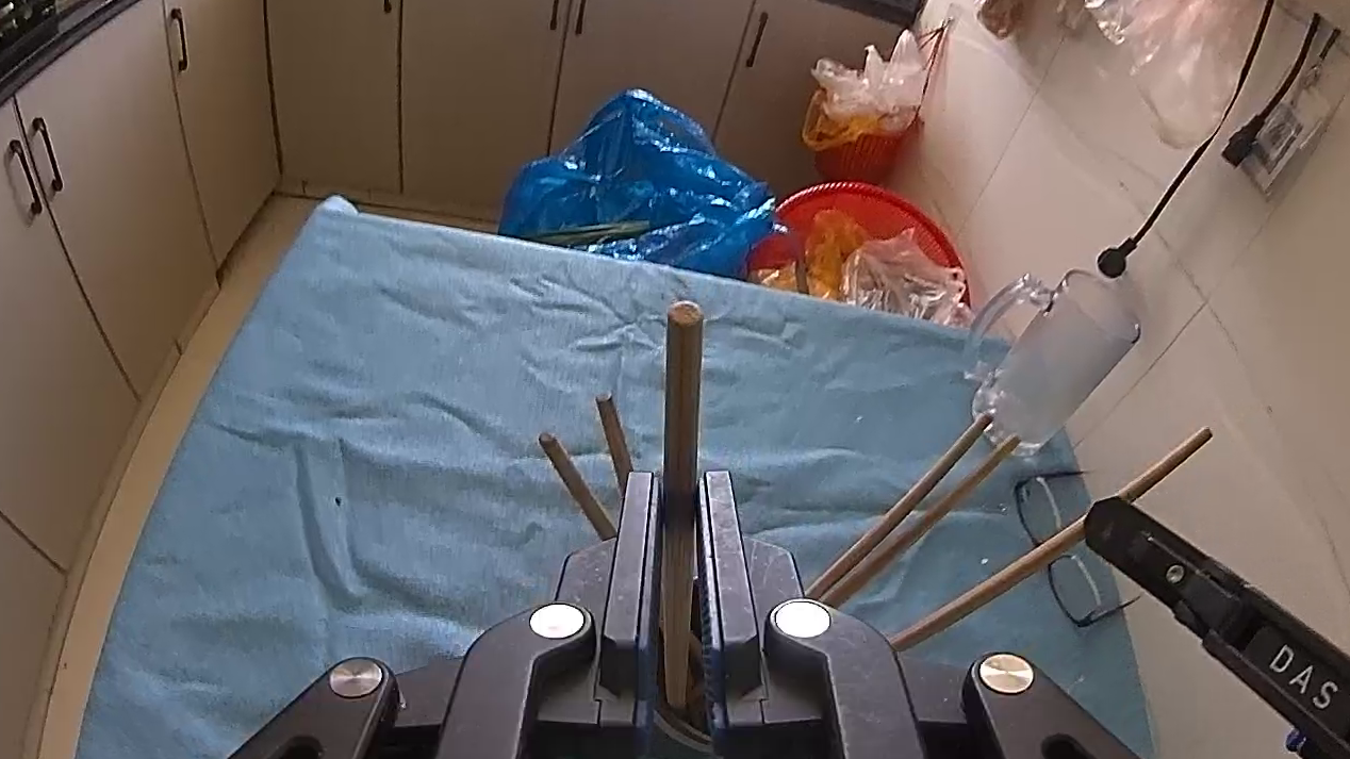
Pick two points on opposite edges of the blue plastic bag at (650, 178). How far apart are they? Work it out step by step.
Physical span ≈ 28.7 cm
Endpoints: (548, 157), (774, 204)
Span in pixels = √((774 − 548)² + (204 − 157)²) = 231 px
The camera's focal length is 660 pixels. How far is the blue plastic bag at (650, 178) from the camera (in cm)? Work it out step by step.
Depth = focal length × physical span ÷ span in pixels = 660 × 28.7 ÷ 231 = 82.0 cm
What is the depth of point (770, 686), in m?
0.071
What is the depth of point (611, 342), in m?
0.488
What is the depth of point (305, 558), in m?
0.313
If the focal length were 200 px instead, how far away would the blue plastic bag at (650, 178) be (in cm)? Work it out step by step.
Depth = focal length × physical span ÷ span in pixels = 200 × 28.7 ÷ 231 = 24.8 cm
